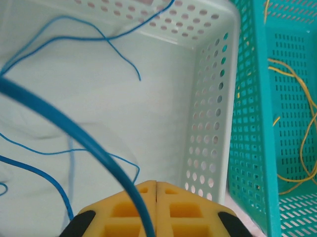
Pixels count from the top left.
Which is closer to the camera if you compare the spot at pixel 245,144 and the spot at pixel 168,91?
The spot at pixel 245,144
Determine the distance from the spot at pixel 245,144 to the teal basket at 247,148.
Roughly 0.5 cm
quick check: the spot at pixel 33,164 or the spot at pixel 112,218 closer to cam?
The spot at pixel 112,218
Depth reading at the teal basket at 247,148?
Roughly 21.9 cm
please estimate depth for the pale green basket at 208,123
Roughly 22.1 cm
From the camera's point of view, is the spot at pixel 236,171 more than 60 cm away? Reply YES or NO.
NO
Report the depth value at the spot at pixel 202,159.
Roughly 21.7 cm
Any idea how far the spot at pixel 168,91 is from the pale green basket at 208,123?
Roughly 7.3 cm
